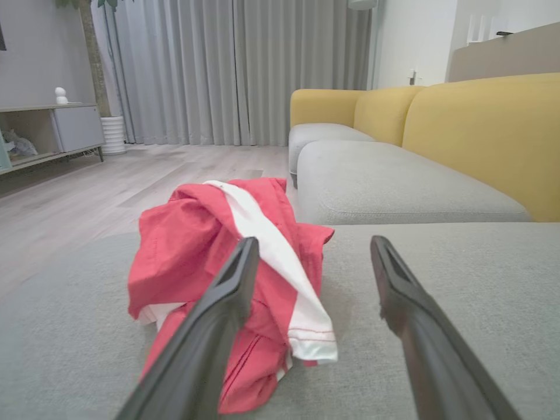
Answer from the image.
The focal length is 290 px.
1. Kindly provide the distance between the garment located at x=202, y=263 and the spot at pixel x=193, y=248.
Roughly 1.6 centimetres.
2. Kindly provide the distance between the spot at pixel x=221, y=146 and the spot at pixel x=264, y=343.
Roughly 358.7 centimetres.
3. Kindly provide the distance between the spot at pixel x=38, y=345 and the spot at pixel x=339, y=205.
Roughly 55.8 centimetres.
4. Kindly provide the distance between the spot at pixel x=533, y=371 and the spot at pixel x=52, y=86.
Roughly 343.1 centimetres.
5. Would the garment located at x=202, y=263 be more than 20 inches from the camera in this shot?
No
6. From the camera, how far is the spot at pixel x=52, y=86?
260.9 centimetres or so.
